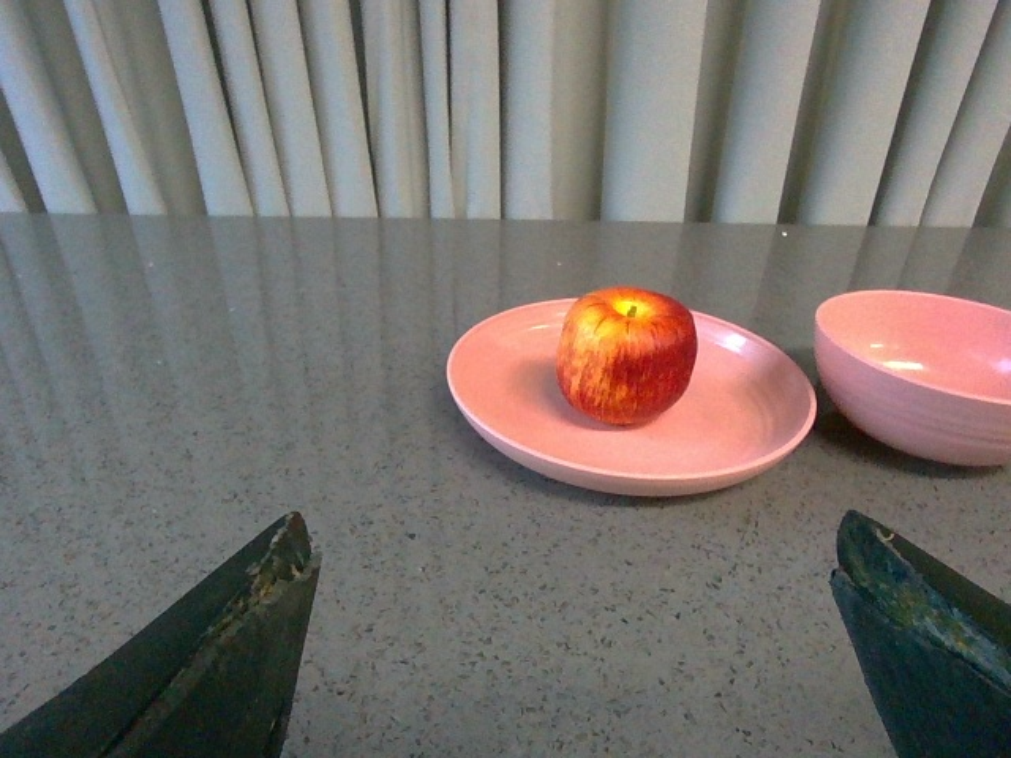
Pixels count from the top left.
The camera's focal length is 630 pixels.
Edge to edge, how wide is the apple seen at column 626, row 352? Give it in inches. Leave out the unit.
3
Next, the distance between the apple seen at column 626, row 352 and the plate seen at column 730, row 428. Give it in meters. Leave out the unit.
0.08
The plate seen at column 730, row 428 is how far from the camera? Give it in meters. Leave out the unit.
0.33
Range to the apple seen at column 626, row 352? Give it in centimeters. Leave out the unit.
30
